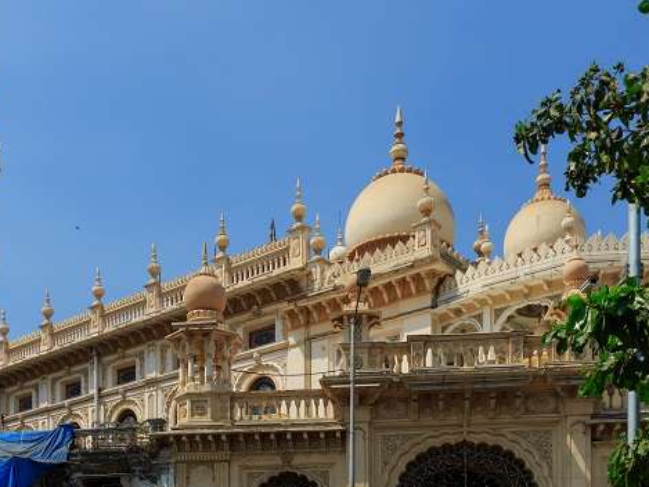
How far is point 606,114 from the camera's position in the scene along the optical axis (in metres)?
13.0

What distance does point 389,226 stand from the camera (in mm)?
32275

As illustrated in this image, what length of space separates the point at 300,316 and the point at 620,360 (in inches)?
871

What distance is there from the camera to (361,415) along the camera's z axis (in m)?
19.8

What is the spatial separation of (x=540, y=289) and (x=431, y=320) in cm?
291

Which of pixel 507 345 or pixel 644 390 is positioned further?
pixel 507 345

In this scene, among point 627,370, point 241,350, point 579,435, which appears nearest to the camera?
point 627,370

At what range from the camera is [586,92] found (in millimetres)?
13338

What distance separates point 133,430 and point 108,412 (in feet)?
56.9

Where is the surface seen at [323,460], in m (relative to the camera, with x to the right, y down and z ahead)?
(-0.02, 3.59, 20.09)

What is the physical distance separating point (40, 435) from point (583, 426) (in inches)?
420

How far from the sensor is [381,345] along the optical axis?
1997cm

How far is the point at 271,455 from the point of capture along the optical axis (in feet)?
66.4

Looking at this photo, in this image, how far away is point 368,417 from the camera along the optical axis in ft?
64.9

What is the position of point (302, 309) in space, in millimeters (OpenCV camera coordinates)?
(-585, 1737, 32045)

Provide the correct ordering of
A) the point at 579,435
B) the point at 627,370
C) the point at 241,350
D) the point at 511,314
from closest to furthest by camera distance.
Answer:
1. the point at 627,370
2. the point at 579,435
3. the point at 511,314
4. the point at 241,350

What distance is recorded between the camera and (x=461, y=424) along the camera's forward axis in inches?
772

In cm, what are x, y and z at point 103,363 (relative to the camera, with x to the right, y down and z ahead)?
(-725, 392, 3955)

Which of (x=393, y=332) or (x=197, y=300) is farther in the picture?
(x=393, y=332)

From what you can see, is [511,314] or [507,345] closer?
[507,345]

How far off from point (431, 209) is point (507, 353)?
10689mm

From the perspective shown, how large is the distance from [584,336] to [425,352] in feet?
33.3

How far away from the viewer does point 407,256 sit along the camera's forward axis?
29870 millimetres
